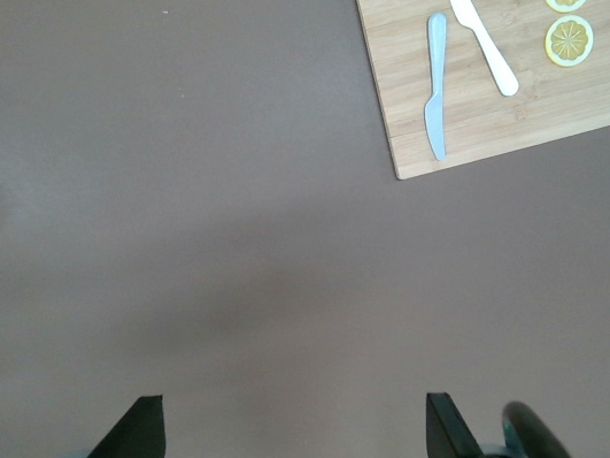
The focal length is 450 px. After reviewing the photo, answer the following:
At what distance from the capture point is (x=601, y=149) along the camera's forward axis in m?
0.571

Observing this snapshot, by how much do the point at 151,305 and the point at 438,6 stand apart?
0.536 m

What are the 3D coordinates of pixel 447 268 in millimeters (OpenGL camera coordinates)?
(196, -55, -603)

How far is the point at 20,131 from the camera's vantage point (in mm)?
579

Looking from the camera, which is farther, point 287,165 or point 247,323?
point 247,323

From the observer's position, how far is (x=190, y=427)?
2.130ft

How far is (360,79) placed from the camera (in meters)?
0.563

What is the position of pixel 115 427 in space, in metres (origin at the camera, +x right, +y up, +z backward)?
(-0.054, -0.056, -0.126)

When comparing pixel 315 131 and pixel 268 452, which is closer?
pixel 315 131

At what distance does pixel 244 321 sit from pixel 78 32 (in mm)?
421

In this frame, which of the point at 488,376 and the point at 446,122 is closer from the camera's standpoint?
the point at 446,122

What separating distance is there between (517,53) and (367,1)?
0.650ft

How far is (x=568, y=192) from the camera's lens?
1.910 feet

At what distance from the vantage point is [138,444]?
0.130 meters

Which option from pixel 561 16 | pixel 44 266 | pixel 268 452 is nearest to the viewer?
pixel 561 16

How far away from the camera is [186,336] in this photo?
0.625 metres

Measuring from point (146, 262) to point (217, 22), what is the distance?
32.2 centimetres

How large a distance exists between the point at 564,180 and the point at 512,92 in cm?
13.9

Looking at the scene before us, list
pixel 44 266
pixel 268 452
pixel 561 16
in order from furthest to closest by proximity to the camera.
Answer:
pixel 268 452 → pixel 44 266 → pixel 561 16

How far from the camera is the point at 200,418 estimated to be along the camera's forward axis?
0.646 metres

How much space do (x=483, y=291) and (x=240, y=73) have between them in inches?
17.15

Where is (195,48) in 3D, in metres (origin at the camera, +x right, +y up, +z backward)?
(-0.135, 0.223, -0.559)

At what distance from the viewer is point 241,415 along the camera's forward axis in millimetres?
645
